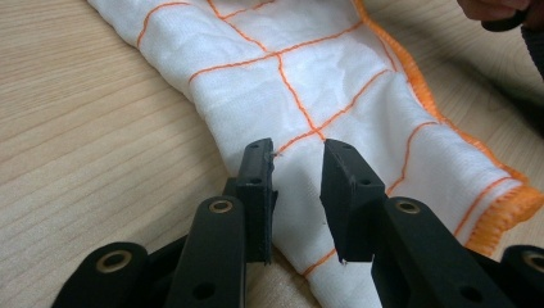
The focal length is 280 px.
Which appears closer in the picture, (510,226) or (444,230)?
(444,230)

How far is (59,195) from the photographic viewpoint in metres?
0.098

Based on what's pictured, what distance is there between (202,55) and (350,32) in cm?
10.4

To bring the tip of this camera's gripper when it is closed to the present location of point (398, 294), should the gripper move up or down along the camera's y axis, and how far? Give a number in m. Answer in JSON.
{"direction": "down", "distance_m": 0.024}

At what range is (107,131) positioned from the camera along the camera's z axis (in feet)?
0.373

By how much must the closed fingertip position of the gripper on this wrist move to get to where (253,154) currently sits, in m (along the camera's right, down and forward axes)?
(-0.015, -0.007, -0.026)

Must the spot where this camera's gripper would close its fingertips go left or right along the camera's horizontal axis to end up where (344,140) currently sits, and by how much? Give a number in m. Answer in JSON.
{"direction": "right", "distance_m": 0.025}

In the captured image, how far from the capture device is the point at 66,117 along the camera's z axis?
0.112 m

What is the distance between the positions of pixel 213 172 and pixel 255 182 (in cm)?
4.6

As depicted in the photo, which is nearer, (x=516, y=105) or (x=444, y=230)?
(x=444, y=230)

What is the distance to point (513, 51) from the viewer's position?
0.250m

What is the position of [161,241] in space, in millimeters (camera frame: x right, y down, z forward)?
(-40, 31, 99)

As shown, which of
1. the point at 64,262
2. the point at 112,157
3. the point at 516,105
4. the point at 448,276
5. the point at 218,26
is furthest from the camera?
the point at 516,105

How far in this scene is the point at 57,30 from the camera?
0.131 m

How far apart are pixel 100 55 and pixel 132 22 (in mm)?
22

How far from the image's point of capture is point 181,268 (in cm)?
5.2

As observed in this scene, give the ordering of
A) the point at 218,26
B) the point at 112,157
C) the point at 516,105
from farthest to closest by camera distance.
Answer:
the point at 516,105 > the point at 218,26 > the point at 112,157

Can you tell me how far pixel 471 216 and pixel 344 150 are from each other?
65 mm

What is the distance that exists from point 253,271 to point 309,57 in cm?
11.0

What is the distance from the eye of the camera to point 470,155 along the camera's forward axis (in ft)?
0.385

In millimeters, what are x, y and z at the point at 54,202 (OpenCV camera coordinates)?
(-76, 17, 96)

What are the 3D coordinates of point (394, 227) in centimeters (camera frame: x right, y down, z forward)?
(2.8, 1.7, 6.3)

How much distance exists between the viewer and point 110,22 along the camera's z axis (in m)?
0.137

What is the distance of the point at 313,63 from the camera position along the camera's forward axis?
149mm

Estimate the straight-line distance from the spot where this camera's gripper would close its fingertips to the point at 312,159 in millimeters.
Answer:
13

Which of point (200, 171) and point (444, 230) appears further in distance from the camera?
point (200, 171)

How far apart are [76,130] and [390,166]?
13.9cm
